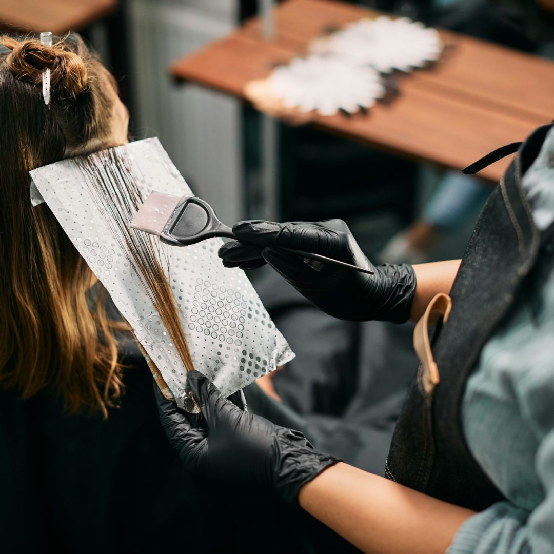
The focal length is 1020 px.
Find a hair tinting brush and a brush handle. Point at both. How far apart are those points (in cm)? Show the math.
Hair tinting brush: at (197, 225), depth ≈ 87.9 cm
Brush handle: at (298, 253), depth ≈ 90.2 cm
Offset across the image ≈ 9.1 cm
Depth offset = 90.2 - 87.9 = 2.3 cm
Total distance = √(offset across the image² + depth offset²) = √(9.1² + 2.3²) = 9.4 cm
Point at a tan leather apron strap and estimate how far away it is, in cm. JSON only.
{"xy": [423, 340], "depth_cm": 81.6}
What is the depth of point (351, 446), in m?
1.12
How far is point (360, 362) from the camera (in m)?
1.24
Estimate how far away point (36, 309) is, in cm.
94.3
